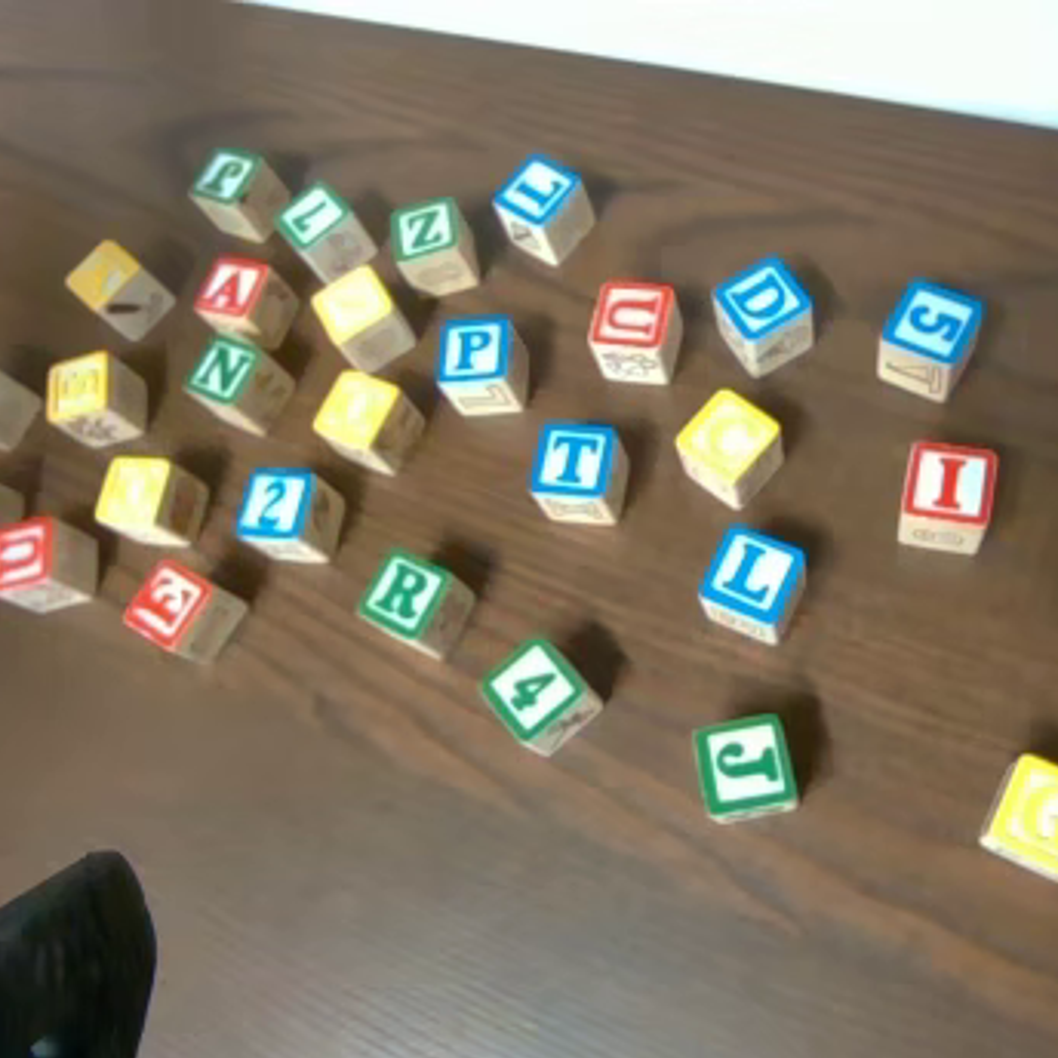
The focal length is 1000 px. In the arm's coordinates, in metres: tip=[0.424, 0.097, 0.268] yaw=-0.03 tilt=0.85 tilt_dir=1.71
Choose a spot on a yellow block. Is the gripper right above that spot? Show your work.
Yellow block: at (1050, 816)
Going straight down, the gripper lands at: (776, 960)
Offset right in the picture ≈ 0.089 m
Offset up in the picture ≈ 0.042 m
Picture right, in the arm's axes = (cos(yaw), sin(yaw)) = (cos(-0.03), sin(-0.03)) = (1.000, -0.030)
Picture up, in the arm's axes = (-sin(yaw), cos(yaw)) = (0.030, 1.000)
Move = offset right · picture right + offset up · picture up = 0.089 · (1.000, -0.030) + 0.042 · (0.030, 1.000) = (0.090, 0.039) m
Target = tip + move = (0.424, 0.097) + (0.090, 0.039) = (0.514, 0.136) m
Length of the move = √(0.090² + 0.039²) = 0.098 m
Lined up (within 0.02 m)? 0.098 ≥ 0.02, so no
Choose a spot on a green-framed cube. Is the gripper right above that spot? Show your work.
Green-framed cube: at (413, 604)
Going straight down, the gripper lands at: (776, 960)
Offset right in the picture ≈ -0.130 m
Offset up in the picture ≈ 0.124 m
Picture right, in the arm's axes = (cos(yaw), sin(yaw)) = (cos(-0.03), sin(-0.03)) = (1.000, -0.030)
Picture up, in the arm's axes = (-sin(yaw), cos(yaw)) = (0.030, 1.000)
Move = offset right · picture right + offset up · picture up = -0.130 · (1.000, -0.030) + 0.124 · (0.030, 1.000) = (-0.126, 0.128) m
Target = tip + move = (0.424, 0.097) + (-0.126, 0.128) = (0.298, 0.225) m
Length of the move = √((-0.126)² + 0.128²) = 0.180 m
Lined up (within 0.02 m)? 0.180 ≥ 0.02, so no
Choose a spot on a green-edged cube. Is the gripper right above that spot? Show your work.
Green-edged cube: at (748, 782)
Going straight down, the gripper lands at: (776, 960)
Offset right in the picture ≈ -0.005 m
Offset up in the picture ≈ 0.055 m
Picture right, in the arm's axes = (cos(yaw), sin(yaw)) = (cos(-0.03), sin(-0.03)) = (1.000, -0.030)
Picture up, in the arm's axes = (-sin(yaw), cos(yaw)) = (0.030, 1.000)
Move = offset right · picture right + offset up · picture up = -0.005 · (1.000, -0.030) + 0.055 · (0.030, 1.000) = (-0.003, 0.055) m
Target = tip + move = (0.424, 0.097) + (-0.003, 0.055) = (0.421, 0.152) m
Length of the move = √((-0.003)² + 0.055²) = 0.055 m
Lined up (within 0.02 m)? 0.055 ≥ 0.02, so no
